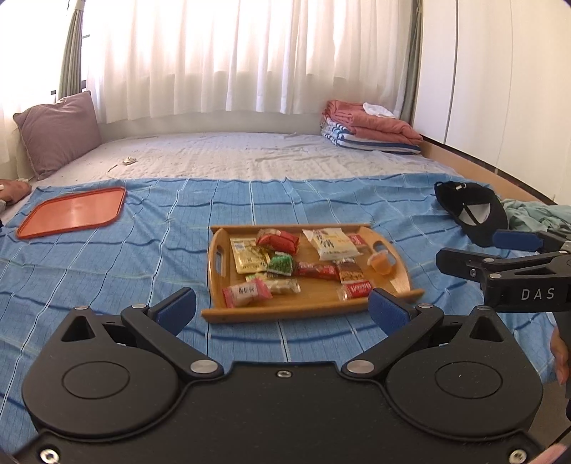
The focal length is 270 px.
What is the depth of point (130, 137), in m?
1.46
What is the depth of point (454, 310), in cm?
40.2
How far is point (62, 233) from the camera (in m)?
0.51
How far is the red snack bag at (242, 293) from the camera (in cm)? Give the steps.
Real size ≈ 6.9 cm
Edge pixels: (224, 299), (267, 287)
Apparent size = sqrt((267 - 224)^2 + (299 - 287)^2) = 45 px
Distance from the camera = focal length * real size / apparent size = 270 * 6.9 / 45 = 41.4 cm
